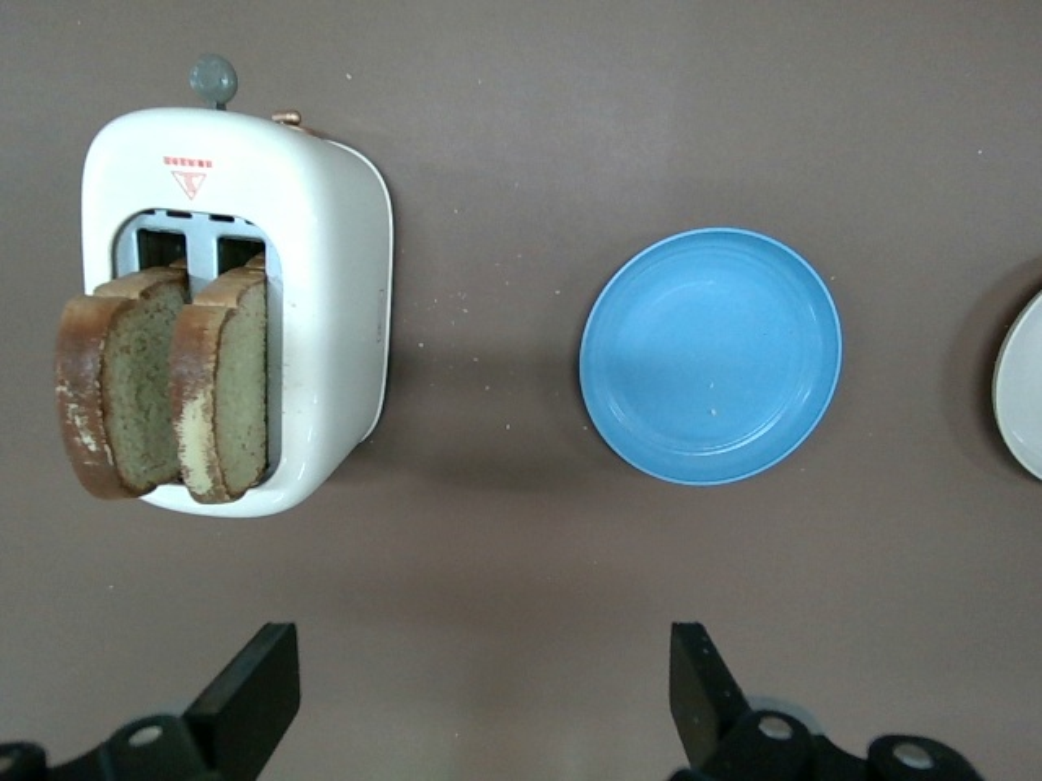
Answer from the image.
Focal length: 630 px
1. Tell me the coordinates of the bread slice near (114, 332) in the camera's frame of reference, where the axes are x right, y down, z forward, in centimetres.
[-17.9, -2.8, 27.3]
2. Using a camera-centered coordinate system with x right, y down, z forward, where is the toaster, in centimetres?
[-15.6, -10.4, 31.2]
